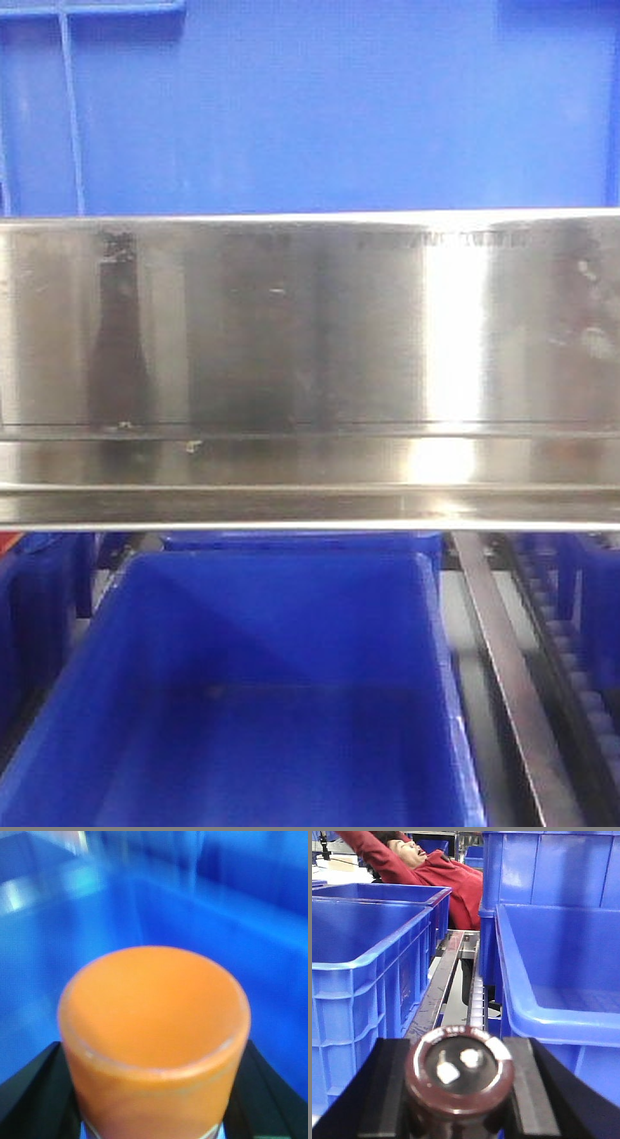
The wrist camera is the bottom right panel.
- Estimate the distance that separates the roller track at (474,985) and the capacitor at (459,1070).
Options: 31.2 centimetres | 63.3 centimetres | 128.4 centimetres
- 63.3 centimetres
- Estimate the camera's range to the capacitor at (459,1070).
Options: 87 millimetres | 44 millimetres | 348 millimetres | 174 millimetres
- 87 millimetres
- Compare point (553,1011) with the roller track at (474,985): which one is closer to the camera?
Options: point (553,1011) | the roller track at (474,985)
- point (553,1011)
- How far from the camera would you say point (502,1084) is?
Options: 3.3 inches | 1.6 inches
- 3.3 inches
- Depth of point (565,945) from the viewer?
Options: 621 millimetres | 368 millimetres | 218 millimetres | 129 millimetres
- 621 millimetres
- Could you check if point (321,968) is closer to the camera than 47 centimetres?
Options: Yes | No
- Yes
